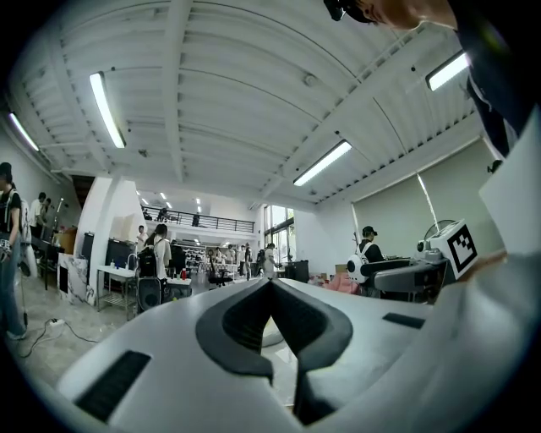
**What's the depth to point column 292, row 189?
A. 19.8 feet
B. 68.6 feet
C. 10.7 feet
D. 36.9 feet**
C

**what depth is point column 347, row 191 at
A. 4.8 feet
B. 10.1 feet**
B

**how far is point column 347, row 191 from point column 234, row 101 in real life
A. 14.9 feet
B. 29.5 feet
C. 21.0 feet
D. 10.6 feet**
D

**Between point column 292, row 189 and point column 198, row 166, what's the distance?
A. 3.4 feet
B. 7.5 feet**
B

